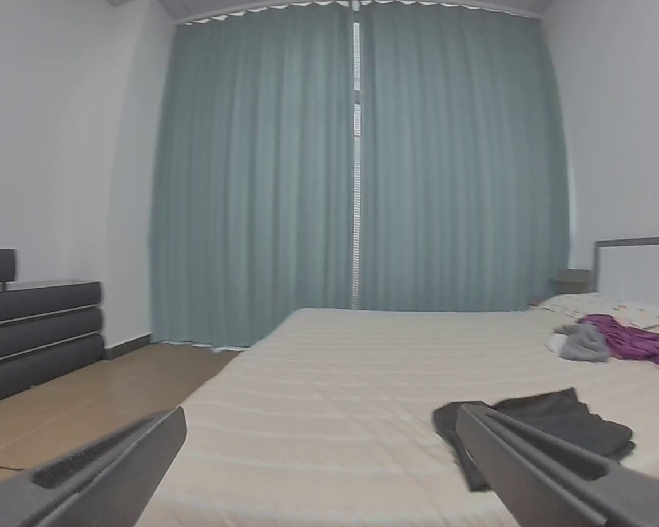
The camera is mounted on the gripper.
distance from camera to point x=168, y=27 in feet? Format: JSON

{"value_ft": 6.7}

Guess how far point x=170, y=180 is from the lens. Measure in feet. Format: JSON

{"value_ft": 7.0}

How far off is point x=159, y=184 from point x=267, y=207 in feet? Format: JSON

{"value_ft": 3.1}

